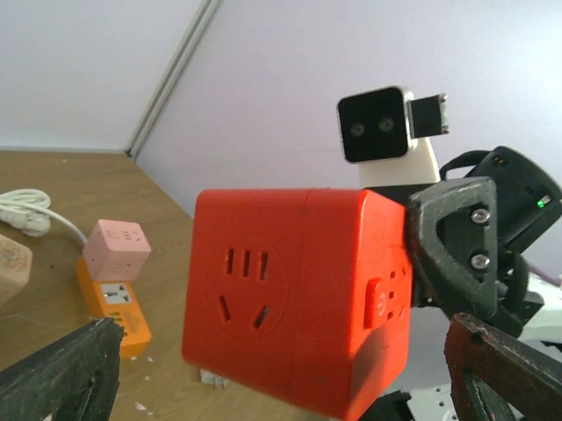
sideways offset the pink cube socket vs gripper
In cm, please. 20.7 left
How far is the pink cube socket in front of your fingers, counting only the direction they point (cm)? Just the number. 29.8
